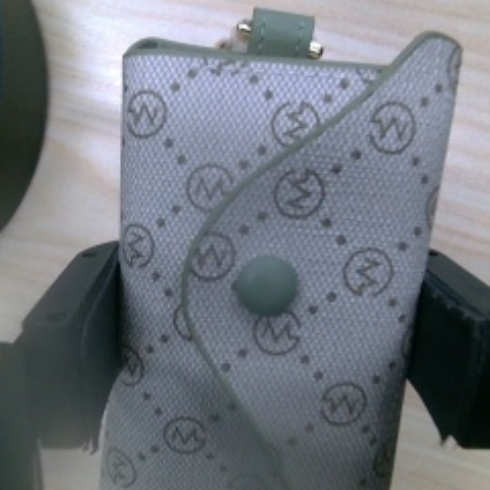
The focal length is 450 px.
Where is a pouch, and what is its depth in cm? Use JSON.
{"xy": [282, 297], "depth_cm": 7.5}
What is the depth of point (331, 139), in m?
0.071
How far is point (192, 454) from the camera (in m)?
0.084
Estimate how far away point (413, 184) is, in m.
0.072
